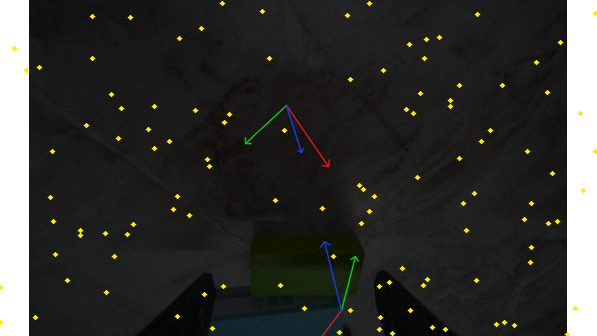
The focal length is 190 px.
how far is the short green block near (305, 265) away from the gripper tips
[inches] From the end effector fingertips to the short green block near (305, 265) it is 0.4 inches.
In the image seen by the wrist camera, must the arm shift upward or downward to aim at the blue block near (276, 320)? Pointing the TCP at the blue block near (276, 320) means moving it in the image down.
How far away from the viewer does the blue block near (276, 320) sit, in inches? The camera sees the blue block near (276, 320) at a depth of 4.4 inches.
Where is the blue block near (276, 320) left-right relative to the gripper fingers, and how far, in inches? The lateral offset of the blue block near (276, 320) from the gripper fingertips is 0.4 inches left.
